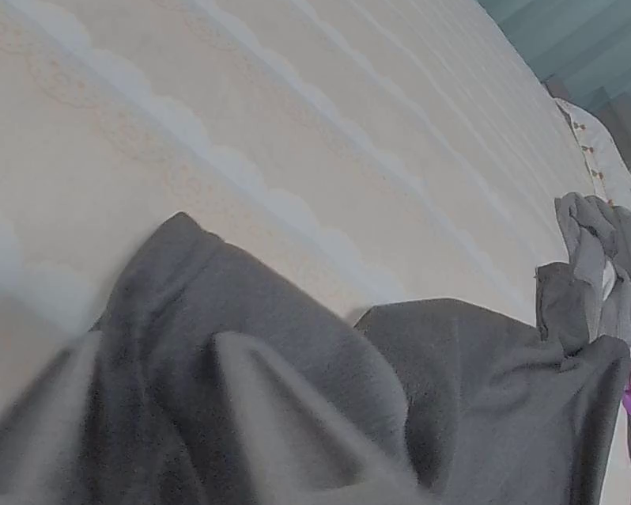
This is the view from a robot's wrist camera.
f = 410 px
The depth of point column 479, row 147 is 38.3 centimetres.
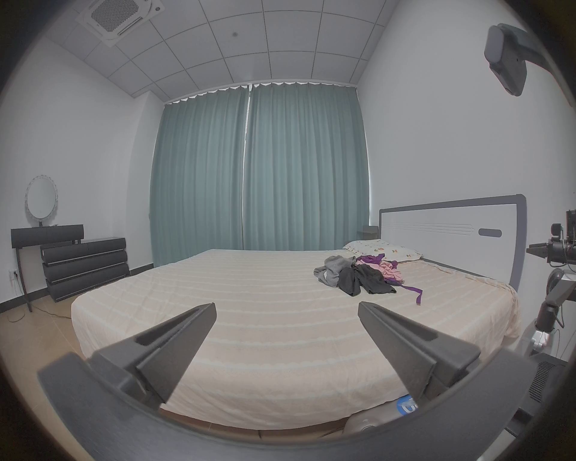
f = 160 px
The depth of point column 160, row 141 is 191.8 centimetres.
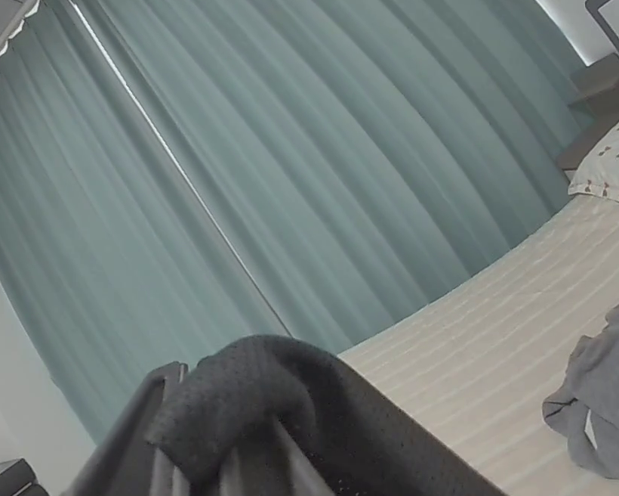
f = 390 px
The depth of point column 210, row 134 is 169.9 centimetres.
